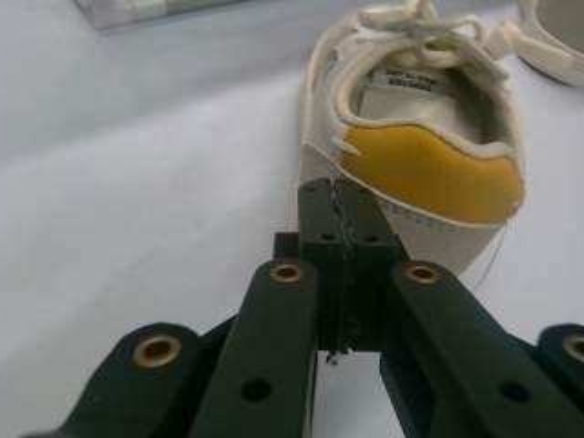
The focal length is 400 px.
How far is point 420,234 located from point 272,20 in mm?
163

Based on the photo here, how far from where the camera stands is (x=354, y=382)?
126mm

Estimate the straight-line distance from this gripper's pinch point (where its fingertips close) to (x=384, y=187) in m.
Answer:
0.023

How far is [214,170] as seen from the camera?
0.158 m

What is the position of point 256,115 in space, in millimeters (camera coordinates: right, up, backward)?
(-16, 46, -179)

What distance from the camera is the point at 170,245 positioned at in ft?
0.449

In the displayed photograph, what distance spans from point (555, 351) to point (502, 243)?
0.128m

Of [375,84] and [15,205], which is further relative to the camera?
[375,84]

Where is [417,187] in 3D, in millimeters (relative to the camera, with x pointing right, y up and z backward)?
(38, 10, -119)

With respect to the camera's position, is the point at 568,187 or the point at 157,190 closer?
the point at 157,190

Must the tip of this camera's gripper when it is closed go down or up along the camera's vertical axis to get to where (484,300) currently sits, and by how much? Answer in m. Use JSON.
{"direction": "down", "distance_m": 0.025}

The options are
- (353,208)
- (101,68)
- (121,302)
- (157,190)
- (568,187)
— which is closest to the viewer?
(353,208)

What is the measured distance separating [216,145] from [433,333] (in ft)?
0.418

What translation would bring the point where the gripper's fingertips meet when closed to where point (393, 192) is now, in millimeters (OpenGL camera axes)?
(16, 15, -5)

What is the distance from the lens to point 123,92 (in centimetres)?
16.9

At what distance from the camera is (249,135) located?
0.565 ft

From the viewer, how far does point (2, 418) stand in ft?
0.334

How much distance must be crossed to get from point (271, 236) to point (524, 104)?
194 millimetres

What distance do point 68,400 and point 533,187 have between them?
0.707ft

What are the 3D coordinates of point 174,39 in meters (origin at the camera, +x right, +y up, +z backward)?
(-0.057, 0.088, -0.195)

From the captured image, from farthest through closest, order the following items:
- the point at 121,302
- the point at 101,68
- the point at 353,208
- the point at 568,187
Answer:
the point at 568,187, the point at 101,68, the point at 121,302, the point at 353,208

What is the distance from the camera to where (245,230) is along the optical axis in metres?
0.146

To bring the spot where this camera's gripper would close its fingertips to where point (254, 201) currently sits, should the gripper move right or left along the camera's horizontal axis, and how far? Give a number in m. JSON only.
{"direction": "left", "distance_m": 0.028}

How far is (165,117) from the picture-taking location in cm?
16.7

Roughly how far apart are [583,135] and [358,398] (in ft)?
0.730

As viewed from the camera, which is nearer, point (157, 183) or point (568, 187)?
point (157, 183)

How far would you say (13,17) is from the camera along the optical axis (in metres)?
0.177
